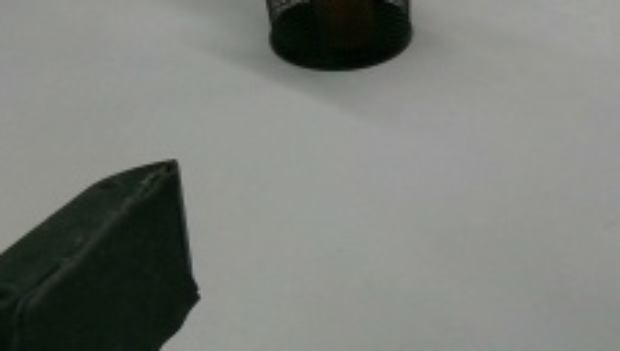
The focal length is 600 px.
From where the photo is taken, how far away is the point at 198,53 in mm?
349

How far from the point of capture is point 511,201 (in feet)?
0.752

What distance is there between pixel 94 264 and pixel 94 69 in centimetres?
29.6

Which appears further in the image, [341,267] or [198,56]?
[198,56]

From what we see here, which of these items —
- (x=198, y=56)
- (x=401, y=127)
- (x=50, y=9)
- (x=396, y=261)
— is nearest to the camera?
(x=396, y=261)

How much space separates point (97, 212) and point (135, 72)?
275 mm

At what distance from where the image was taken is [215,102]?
30.8 cm

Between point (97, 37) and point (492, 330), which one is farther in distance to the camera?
point (97, 37)

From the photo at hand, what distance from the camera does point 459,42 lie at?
13.03 inches

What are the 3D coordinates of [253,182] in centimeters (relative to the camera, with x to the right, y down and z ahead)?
(-2.2, 0.3, 25.7)

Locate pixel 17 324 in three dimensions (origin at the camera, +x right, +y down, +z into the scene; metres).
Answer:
(-0.027, 0.014, 0.062)

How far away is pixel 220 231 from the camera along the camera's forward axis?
23.7 cm

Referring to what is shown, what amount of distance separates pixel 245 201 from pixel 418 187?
7.0cm

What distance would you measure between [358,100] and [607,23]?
168mm

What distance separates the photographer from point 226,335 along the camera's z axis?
201 mm

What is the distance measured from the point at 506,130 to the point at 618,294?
0.322 ft

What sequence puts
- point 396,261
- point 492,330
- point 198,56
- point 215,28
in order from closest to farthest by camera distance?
point 492,330
point 396,261
point 198,56
point 215,28

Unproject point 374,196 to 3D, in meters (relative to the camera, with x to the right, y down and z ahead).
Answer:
(0.027, 0.008, 0.242)

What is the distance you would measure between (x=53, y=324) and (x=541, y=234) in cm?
18.5

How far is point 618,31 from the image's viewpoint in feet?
1.065

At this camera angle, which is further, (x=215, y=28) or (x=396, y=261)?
(x=215, y=28)

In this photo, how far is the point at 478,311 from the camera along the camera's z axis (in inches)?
7.61

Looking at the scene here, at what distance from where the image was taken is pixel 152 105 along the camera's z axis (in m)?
0.311
